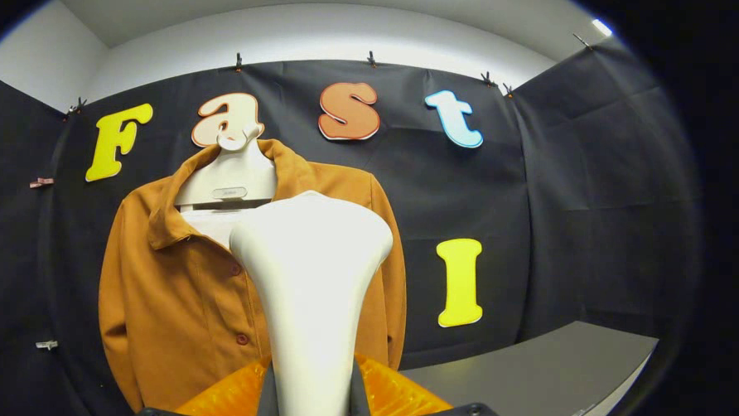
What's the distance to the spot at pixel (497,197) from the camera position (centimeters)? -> 93cm, roughly.
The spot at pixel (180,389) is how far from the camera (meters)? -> Looks like 0.20m.
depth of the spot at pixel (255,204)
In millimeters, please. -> Somewhere near 327mm.
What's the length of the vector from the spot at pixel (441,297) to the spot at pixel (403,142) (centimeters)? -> Best guess: 58cm.
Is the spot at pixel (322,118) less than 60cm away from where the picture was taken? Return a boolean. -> False
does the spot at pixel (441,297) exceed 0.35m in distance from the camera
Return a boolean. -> True
